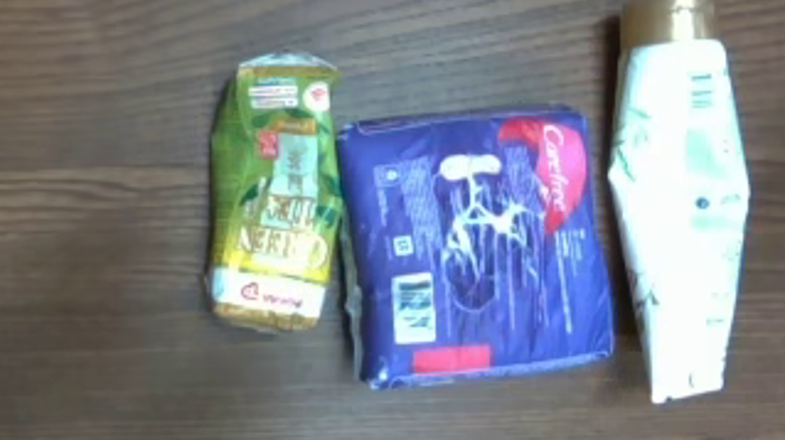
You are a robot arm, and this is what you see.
From where this photo was taken, how far away is the white tube? Report lengths in cm. Leave out the unit.

41.2

How far back from the lens is the purple pack? Report lengths in cm. Leave out the unit.

37.6

Tell me if the purple pack would slide into a 8cm opening without touching the sides.

no

